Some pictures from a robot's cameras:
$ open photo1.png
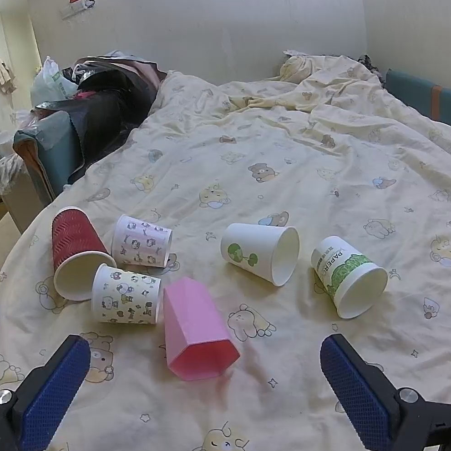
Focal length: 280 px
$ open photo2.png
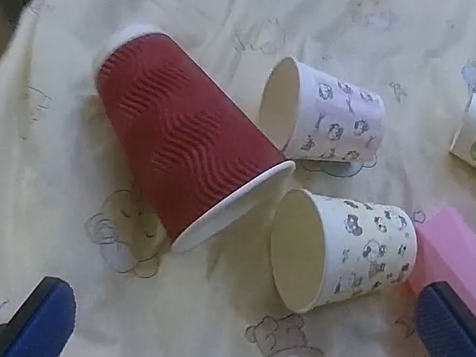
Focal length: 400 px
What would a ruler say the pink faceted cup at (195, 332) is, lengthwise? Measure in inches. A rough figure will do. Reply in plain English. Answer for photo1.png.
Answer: From one end to the other, the pink faceted cup at (195, 332) is roughly 4 inches.
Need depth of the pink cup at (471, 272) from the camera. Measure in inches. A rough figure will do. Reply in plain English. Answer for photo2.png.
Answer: The pink cup at (471, 272) lies at roughly 8 inches from the camera.
